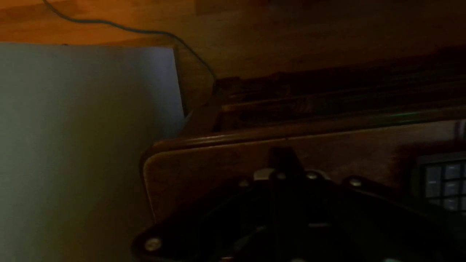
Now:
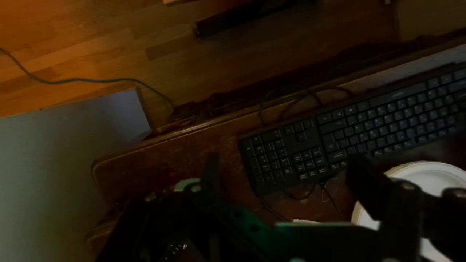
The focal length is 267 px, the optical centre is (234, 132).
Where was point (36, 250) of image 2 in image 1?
out of view
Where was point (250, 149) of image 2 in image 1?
[434, 184]
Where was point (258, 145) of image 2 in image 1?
[452, 179]
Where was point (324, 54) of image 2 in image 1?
[410, 49]
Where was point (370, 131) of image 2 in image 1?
out of view
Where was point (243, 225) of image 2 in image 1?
on the gripper
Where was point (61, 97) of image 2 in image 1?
[81, 40]
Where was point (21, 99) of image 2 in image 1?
[32, 33]
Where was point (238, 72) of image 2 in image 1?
[301, 52]
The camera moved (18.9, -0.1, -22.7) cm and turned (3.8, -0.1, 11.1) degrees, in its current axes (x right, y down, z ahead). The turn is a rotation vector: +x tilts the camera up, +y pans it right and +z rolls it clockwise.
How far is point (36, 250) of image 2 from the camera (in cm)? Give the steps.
Same point in image 1: out of view, so can't triangulate
Depth by eye ~ 53.8 cm
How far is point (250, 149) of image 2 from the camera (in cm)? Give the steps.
Same point in image 1: (434, 184)
Lens distortion: small
Without the rotation = (434, 184) rotated by (-3.8, 0.1, -11.1) degrees = (445, 162)
Parallax in x = 445 - 250 = 195 px
Pixels from centre = 445 - 234 = 211 px
Depth = (focal length * move right - pixels from centre * move ahead) / parallax = (267 * 18.9 - 211 * (-22.7)) / 195 = (5046.3 - (-4789.7)) / 195 = 9836 / 195 = 50.4 cm
